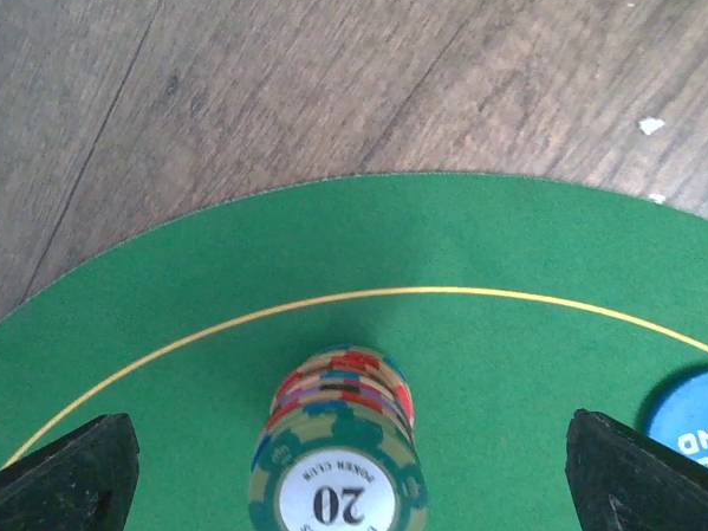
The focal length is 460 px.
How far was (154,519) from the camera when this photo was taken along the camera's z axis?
6.25 inches

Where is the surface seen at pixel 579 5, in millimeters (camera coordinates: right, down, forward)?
(67, -77, 138)

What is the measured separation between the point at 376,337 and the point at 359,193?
0.151ft

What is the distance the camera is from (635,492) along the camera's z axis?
2.84 inches

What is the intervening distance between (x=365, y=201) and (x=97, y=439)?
0.10 metres

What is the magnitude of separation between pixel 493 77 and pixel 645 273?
78 mm

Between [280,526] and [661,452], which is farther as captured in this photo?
[280,526]

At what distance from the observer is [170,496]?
15.8 cm

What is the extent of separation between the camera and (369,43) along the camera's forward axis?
140mm

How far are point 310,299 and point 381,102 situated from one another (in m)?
0.07

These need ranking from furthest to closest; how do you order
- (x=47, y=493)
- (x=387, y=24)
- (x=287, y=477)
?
(x=387, y=24), (x=287, y=477), (x=47, y=493)

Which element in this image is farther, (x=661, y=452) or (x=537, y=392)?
(x=537, y=392)

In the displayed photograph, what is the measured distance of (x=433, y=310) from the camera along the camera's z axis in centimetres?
14.8

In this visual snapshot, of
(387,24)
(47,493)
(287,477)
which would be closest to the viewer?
(47,493)

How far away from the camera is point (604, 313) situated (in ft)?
0.48

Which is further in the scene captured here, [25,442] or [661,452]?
[25,442]

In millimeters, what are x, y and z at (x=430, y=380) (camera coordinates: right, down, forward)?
(25, 37, 151)

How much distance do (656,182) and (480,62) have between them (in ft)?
0.22

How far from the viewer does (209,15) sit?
0.14 meters

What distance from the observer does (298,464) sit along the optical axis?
9.9 cm

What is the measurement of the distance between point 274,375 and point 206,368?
0.075 ft

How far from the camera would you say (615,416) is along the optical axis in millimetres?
151

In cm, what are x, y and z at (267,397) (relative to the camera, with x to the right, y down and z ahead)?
(-2.9, 4.4, 15.3)
